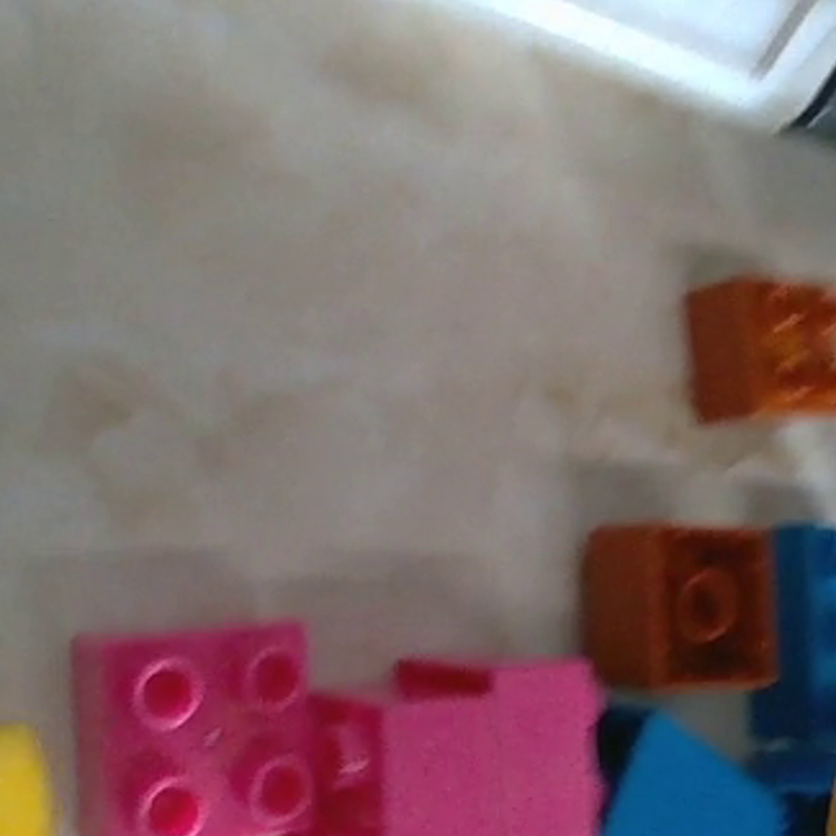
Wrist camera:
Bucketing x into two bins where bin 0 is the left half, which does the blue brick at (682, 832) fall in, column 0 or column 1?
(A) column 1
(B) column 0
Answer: (A) column 1
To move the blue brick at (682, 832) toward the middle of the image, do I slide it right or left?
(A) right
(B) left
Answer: (B) left
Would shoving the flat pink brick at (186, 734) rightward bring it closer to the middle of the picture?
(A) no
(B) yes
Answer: (B) yes
